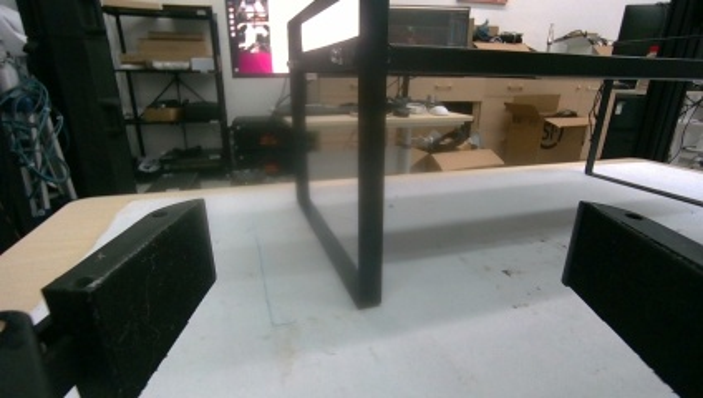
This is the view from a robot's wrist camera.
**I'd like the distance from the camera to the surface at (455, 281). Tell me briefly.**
Approximately 0.252 m.

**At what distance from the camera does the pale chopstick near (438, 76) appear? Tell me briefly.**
I can't tell, because I don't see any pale chopstick.

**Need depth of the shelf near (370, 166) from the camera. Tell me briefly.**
The camera is 0.191 m from the shelf near (370, 166).

